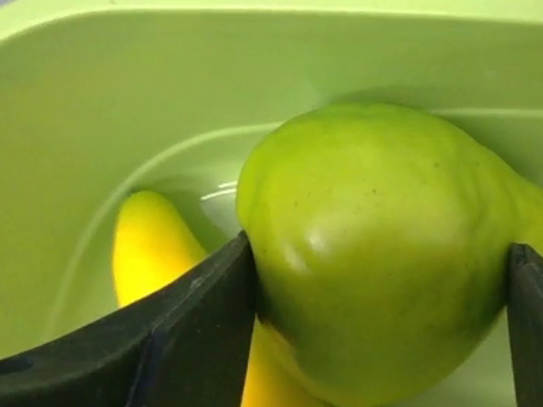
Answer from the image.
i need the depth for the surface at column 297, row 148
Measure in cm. 13.6 cm
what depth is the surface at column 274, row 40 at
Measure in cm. 13.7 cm
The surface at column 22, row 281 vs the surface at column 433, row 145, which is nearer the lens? The surface at column 433, row 145
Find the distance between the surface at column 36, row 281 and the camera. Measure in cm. 18.9 cm
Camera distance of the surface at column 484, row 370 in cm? 17.3 cm
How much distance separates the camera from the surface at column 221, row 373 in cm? 12.1 cm
